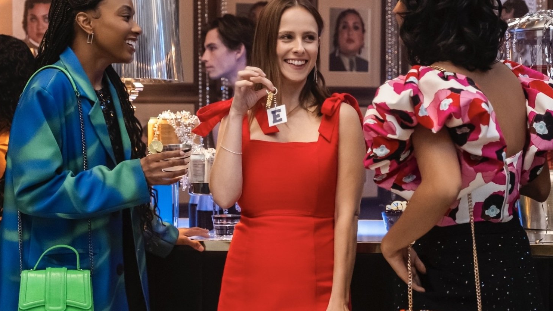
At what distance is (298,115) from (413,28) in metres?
0.58

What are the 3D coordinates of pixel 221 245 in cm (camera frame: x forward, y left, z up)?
(260, 21, -34)

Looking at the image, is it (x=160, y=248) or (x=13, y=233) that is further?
(x=160, y=248)

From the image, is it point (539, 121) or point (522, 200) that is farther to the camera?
point (522, 200)

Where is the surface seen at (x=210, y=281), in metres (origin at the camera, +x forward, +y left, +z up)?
(2.66, 0.25, -0.48)

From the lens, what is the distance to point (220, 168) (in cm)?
200

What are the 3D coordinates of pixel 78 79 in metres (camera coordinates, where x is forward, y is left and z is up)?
(1.96, 0.56, 0.21)

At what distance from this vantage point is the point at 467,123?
4.77 feet

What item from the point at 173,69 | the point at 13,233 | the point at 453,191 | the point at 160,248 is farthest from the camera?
the point at 173,69

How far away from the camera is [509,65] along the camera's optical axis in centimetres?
180

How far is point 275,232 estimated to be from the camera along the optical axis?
1995 mm

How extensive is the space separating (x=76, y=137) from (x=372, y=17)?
151 inches

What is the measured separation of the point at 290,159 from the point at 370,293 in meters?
0.84

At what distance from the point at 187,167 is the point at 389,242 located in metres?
0.63

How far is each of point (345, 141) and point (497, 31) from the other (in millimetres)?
574

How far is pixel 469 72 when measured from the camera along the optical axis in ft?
5.17

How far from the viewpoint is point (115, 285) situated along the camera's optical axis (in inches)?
79.1

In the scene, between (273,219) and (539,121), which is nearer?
(539,121)

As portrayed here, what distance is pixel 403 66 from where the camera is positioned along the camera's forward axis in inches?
213

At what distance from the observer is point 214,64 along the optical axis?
4732mm

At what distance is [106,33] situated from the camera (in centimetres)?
202

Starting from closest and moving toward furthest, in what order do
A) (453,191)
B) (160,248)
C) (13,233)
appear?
(453,191), (13,233), (160,248)

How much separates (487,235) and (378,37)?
13.1 ft
